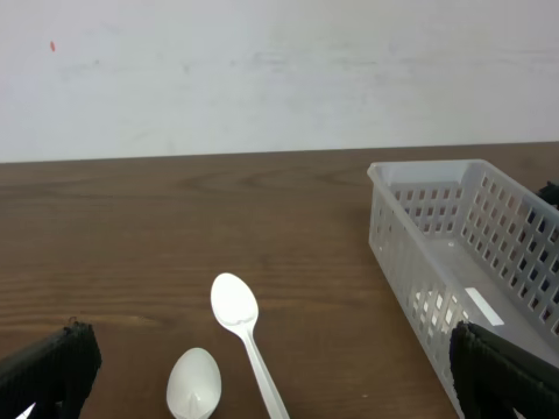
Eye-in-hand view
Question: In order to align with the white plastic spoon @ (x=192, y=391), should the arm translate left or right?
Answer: Measured against the claw, the white plastic spoon @ (x=192, y=391) lies left.

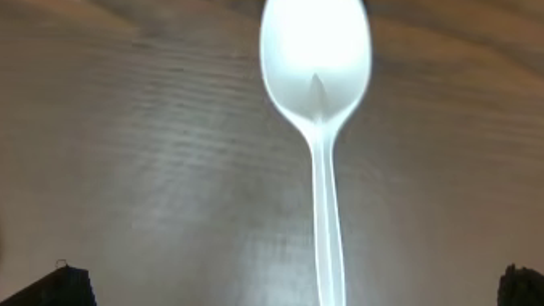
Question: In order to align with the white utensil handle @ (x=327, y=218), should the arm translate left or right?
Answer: Measured against the claw, the white utensil handle @ (x=327, y=218) lies right.

